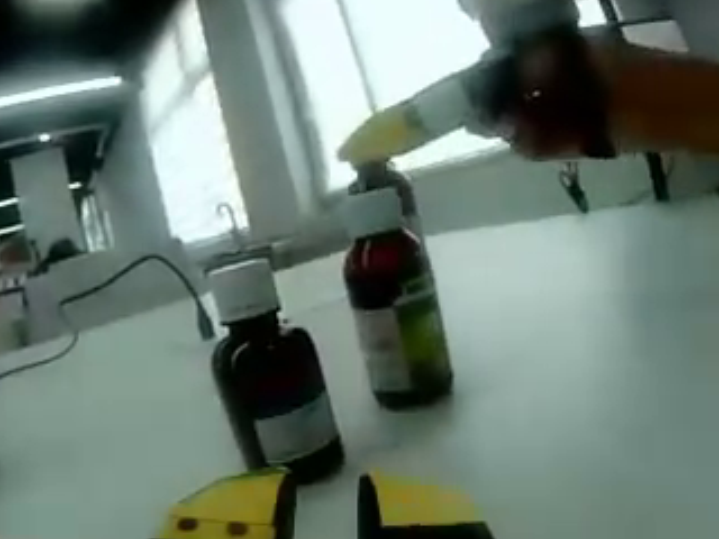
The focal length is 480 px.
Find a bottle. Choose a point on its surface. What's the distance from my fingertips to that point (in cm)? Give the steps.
Where the fingertips would meet: pixel (299, 457), depth ≈ 12.4 cm
Bottle: pixel (266, 360), depth ≈ 20.1 cm
Ahead = object depth - fingertip depth = 20.1 - 12.4 = 7.7 cm
Right of the fingertips ≈ -1.6 cm
Down from the fingertips ≈ -1.3 cm
Distance = sqrt(ahead^2 + right^2 + down^2) = sqrt(7.7^2 + (-1.6)^2 + (-1.3)^2) = 8.0 cm
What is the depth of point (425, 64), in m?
1.78
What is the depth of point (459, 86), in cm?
25.1
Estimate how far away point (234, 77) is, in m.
2.79
